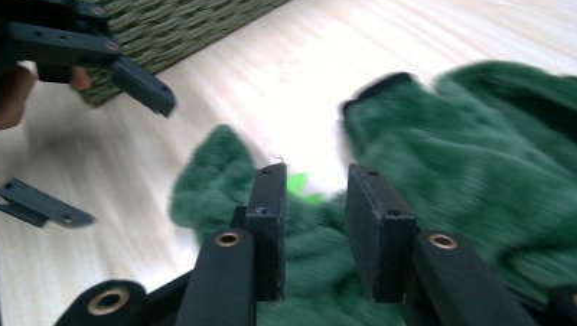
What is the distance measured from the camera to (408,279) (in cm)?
7.1

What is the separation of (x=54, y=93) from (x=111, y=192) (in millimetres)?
147

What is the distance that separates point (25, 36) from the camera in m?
0.155

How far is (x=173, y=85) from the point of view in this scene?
27.0 centimetres

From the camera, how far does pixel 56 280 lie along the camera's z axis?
0.627ft

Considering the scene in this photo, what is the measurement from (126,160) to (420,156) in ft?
0.667

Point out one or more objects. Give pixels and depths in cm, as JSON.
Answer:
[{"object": "woven basket", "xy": [175, 20], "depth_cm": 25.9}]

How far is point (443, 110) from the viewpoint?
0.564 ft

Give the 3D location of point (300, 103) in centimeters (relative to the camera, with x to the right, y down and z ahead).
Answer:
(0.9, -4.5, 23.9)

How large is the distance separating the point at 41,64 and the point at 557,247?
0.269 metres

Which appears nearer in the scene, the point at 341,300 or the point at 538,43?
the point at 341,300

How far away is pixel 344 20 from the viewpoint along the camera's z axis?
28.4 cm

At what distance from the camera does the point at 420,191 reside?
0.144m

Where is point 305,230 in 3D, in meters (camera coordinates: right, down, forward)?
(0.009, 0.035, 0.162)

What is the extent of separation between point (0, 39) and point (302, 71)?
0.185 metres

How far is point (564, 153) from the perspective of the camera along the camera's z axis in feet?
0.596

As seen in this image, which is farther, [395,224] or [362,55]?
[362,55]

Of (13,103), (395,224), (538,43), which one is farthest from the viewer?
(538,43)
